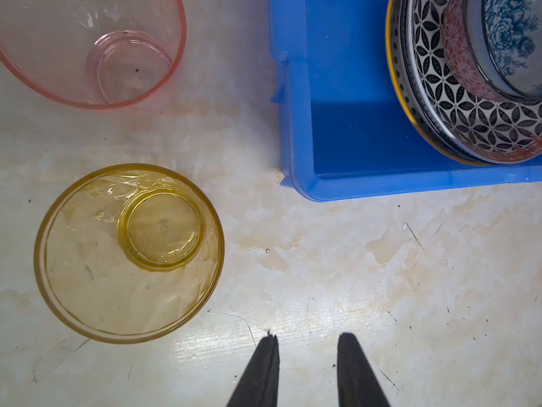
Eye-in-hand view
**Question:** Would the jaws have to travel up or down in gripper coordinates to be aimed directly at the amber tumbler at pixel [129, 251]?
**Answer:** down

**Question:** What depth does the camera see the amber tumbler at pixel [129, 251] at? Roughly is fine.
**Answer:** 22 cm

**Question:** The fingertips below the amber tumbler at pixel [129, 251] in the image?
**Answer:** yes

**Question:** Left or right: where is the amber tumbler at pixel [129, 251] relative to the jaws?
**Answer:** left

